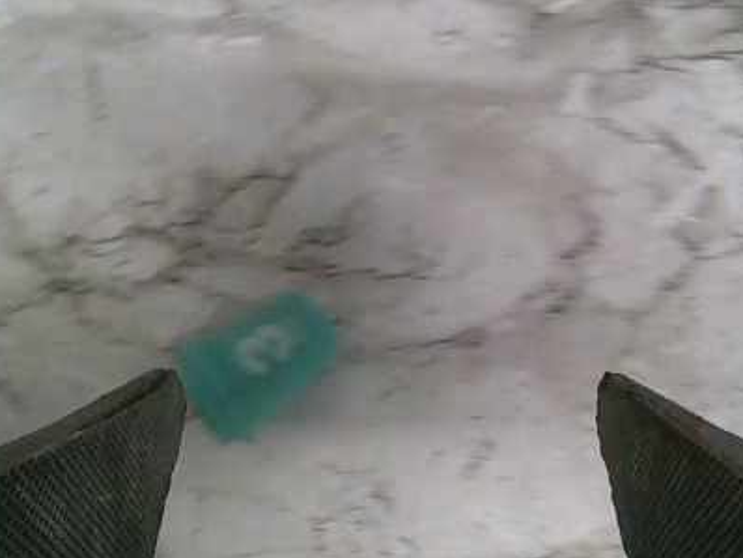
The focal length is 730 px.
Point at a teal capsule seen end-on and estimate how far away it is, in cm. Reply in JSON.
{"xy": [256, 362], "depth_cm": 20.0}
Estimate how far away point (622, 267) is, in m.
0.244
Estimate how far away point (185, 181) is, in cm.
23.7
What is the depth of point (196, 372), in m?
0.199
